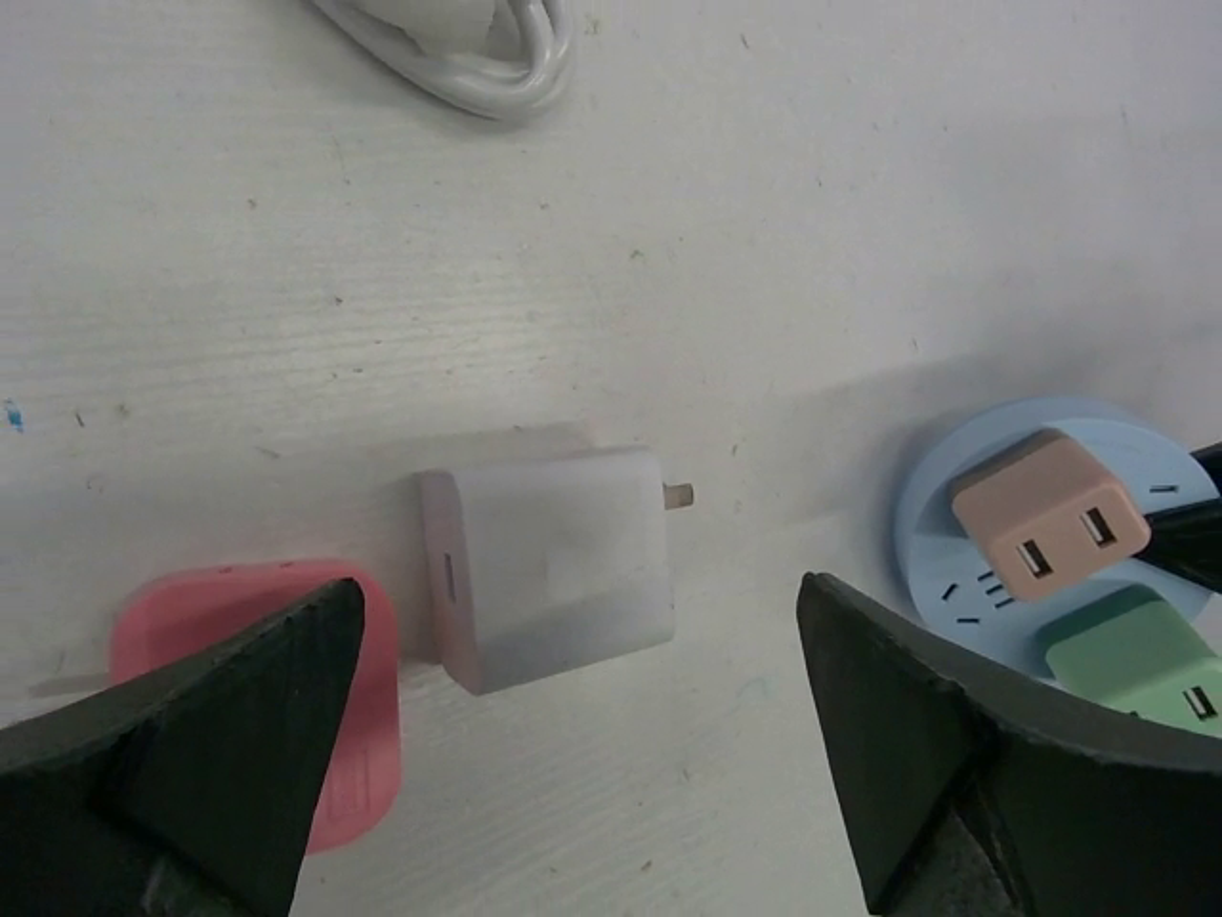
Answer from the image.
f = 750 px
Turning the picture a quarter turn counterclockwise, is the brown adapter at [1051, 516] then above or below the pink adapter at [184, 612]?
above

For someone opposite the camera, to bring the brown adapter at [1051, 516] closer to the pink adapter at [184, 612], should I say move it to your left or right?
right

